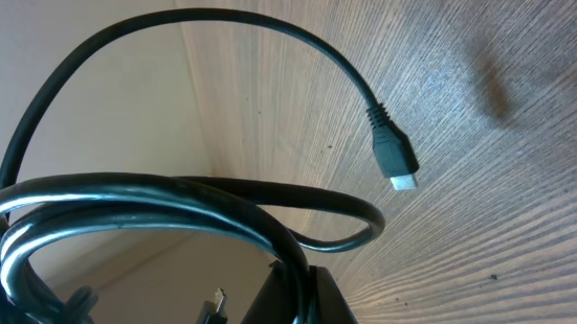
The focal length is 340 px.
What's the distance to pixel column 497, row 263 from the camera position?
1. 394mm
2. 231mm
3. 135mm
2
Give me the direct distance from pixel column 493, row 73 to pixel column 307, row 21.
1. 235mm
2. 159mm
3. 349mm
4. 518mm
2
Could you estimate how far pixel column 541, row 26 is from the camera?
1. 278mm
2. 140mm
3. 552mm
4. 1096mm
2
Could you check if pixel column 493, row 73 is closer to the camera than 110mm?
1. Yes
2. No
2
